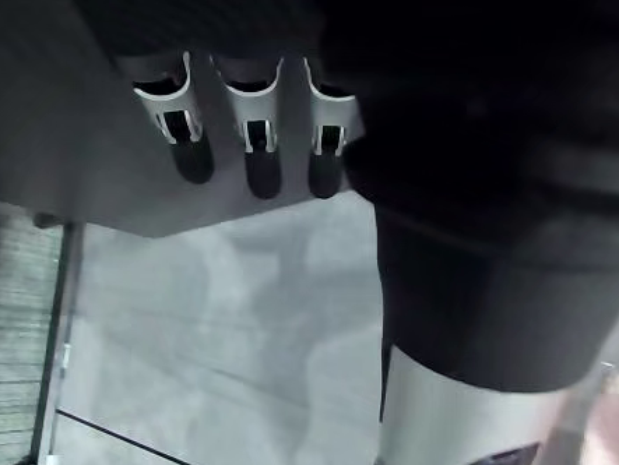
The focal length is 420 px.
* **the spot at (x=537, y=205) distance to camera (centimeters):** 4.3
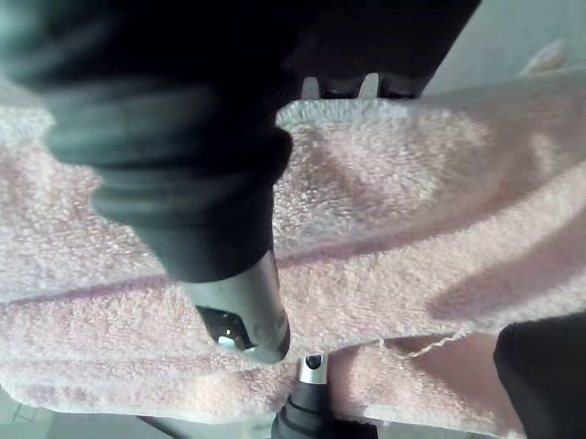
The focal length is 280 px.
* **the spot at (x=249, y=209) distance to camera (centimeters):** 6.5
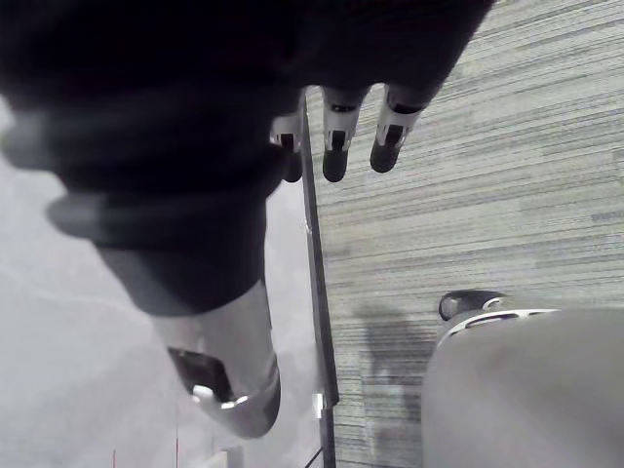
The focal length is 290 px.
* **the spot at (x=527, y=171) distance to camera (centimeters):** 57.2
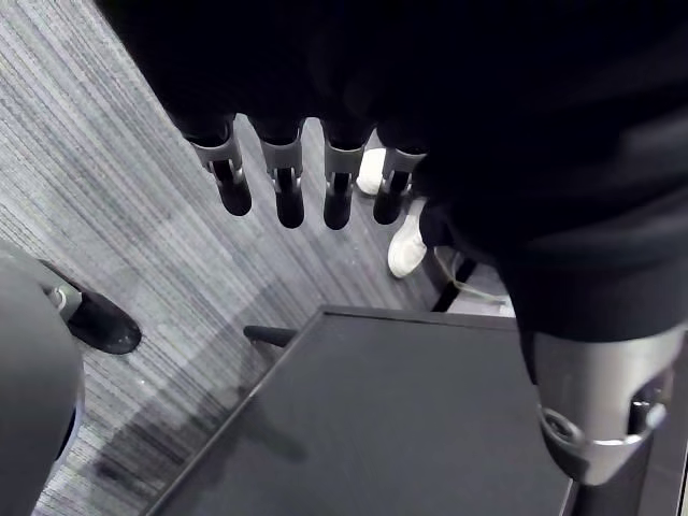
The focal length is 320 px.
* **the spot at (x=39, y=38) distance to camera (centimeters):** 44.8
